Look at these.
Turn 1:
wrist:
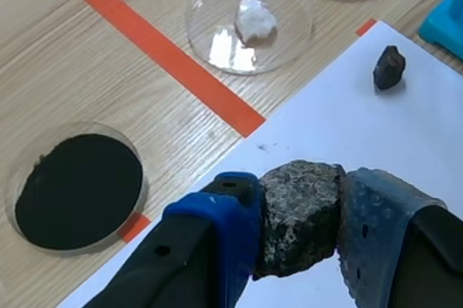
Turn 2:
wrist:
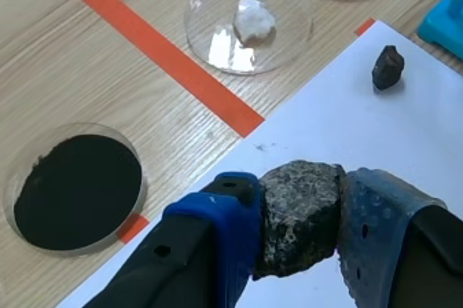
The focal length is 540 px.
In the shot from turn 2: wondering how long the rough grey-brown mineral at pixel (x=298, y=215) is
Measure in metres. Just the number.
0.030
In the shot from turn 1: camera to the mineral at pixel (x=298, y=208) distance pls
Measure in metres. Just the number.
0.137
